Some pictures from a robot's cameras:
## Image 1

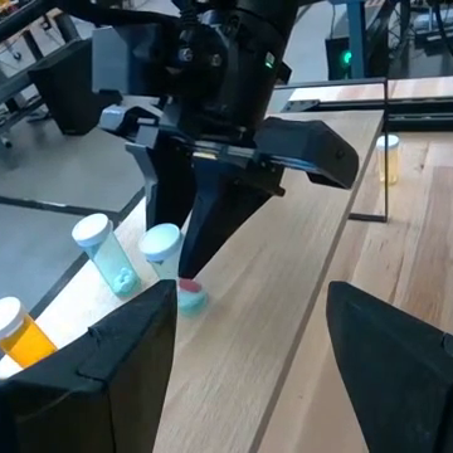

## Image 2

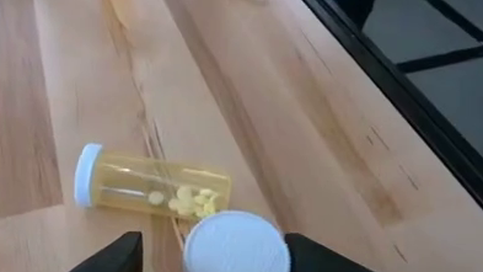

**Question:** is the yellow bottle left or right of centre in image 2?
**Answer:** left

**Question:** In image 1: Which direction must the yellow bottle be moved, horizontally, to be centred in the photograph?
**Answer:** right

